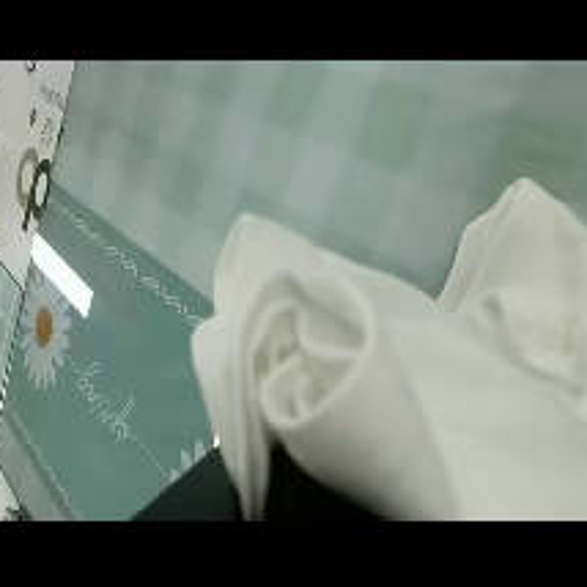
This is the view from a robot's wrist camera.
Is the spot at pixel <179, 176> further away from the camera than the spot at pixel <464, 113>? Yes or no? yes
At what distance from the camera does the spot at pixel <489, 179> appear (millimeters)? 279 mm
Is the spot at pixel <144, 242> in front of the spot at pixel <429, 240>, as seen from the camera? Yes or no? no
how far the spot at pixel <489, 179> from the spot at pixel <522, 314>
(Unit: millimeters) 61 mm
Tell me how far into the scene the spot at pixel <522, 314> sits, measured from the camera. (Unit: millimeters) 260 mm
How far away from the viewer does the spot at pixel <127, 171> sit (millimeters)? 514 mm
